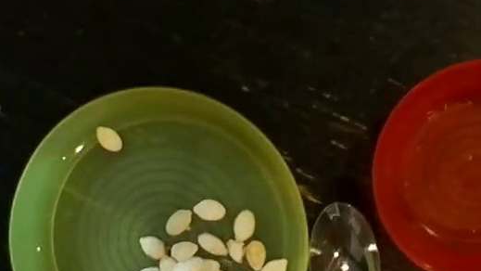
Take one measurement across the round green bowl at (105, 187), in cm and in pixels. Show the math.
Actual span ≈ 18.5 cm
Edges: (8, 235), (307, 230)
Span in the image = √((307 − 8)² + (235 − 230)²) = 299 px
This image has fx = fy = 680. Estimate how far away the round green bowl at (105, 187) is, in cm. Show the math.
Depth = focal length × actual span ÷ span in the image = 680 × 18.5 ÷ 299 = 42.1 cm
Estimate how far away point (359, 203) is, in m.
0.410
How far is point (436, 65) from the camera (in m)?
0.398
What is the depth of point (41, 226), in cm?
42.9
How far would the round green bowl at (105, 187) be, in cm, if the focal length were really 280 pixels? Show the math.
Depth = focal length × actual span ÷ span in the image = 280 × 18.5 ÷ 299 = 17.3 cm
